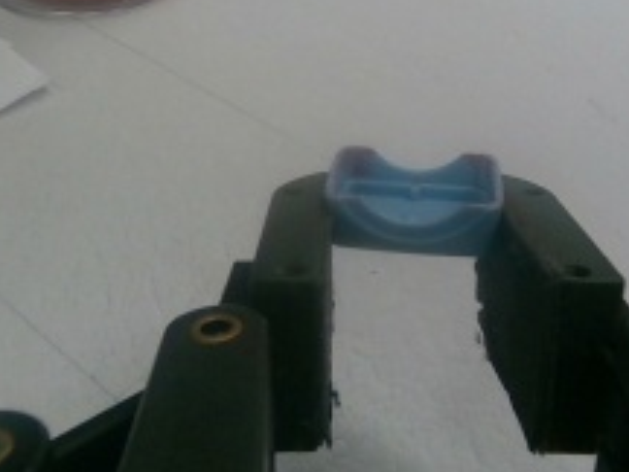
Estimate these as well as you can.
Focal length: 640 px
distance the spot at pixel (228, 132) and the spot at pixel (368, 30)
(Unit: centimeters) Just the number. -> 7.9
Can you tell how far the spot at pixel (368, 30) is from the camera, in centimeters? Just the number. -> 24.3
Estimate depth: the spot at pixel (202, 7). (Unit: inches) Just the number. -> 9.8
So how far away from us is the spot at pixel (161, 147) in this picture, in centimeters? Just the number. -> 19.7
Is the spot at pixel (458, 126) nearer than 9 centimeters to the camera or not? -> no
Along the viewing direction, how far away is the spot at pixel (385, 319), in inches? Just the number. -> 6.3
